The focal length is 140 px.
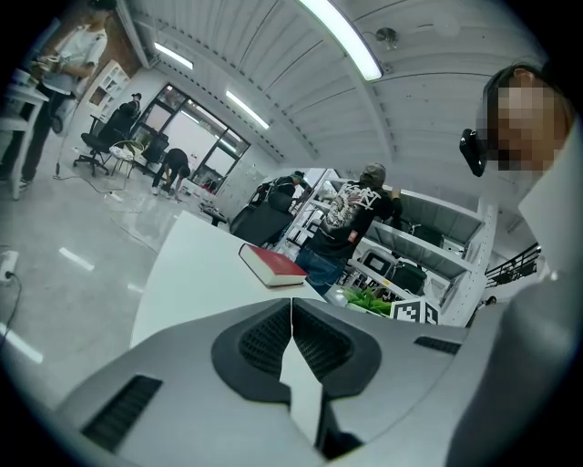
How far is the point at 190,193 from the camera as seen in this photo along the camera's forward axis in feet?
12.251

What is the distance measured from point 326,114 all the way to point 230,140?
3730 mm

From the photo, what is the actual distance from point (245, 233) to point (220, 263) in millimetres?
909

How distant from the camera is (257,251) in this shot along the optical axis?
478 millimetres

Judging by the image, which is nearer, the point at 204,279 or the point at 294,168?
the point at 204,279

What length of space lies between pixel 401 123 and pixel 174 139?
230.36 inches

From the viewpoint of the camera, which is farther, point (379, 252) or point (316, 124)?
point (316, 124)

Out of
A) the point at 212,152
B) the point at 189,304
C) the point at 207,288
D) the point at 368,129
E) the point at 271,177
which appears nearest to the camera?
the point at 189,304

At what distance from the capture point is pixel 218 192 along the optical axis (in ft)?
13.830

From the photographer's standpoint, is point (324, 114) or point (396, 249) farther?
point (324, 114)

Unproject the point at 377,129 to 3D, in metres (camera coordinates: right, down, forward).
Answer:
(1.261, -1.494, 1.533)

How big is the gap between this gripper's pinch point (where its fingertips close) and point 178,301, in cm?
20.6

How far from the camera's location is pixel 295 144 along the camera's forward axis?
12.037 feet

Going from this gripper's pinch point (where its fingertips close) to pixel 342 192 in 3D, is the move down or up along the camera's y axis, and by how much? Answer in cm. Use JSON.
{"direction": "up", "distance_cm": 34.9}

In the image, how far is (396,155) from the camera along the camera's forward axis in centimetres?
190.4

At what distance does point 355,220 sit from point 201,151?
525.5cm

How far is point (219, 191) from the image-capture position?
13.886 ft

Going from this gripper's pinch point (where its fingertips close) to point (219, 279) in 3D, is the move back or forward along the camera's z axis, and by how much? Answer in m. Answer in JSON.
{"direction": "forward", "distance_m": 0.185}

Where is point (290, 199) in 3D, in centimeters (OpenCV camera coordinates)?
(-0.5, -28.4, 118.4)

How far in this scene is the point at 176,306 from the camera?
0.161 meters

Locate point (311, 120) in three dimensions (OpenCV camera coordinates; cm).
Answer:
(44.9, -234.2, 243.6)

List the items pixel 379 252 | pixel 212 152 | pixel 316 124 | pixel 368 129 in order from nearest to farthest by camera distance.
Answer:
pixel 379 252 → pixel 368 129 → pixel 316 124 → pixel 212 152

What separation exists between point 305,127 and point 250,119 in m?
2.176

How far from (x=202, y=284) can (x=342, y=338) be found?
10.99 inches

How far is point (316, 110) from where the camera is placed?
2108mm

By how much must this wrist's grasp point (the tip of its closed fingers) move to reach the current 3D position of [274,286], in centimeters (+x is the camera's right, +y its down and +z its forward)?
(-6.0, 12.5, 31.8)

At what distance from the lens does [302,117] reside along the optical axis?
2464 mm
